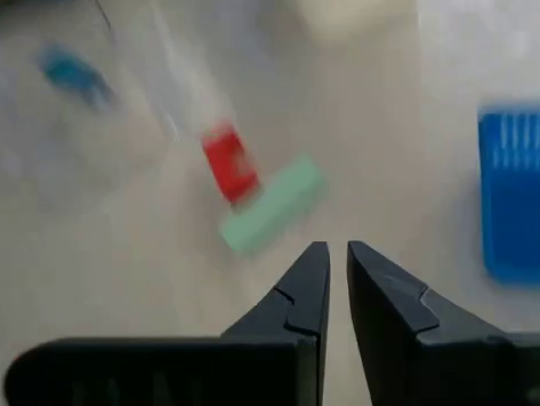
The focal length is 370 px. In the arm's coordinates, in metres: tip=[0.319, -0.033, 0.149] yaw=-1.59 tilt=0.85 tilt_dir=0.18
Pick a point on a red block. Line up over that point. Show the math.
Red block: pixel (234, 170)
Spot straight below the gripper: (378, 329)
Error right in the picture ≈ -0.103 m
Error up in the picture ≈ 0.120 m
Picture right, in the arm's axes = (cos(yaw), sin(yaw)) = (cos(-1.59), sin(-1.59)) = (-0.019, -1.000)
Picture up, in the arm's axes = (-sin(yaw), cos(yaw)) = (1.000, -0.019)
Move = error right × picture right + error up × picture up = -0.103 × (-0.019, -1.000) + 0.120 × (1.000, -0.019) = (0.122, 0.101) m
New position = tip + move = (0.319, -0.033) + (0.122, 0.101) = (0.441, 0.068) m
Length of the move = √(0.122² + 0.101²) = 0.158 m
Lined up before moving (within 0.02 m)? 0.158 ≥ 0.02, so no
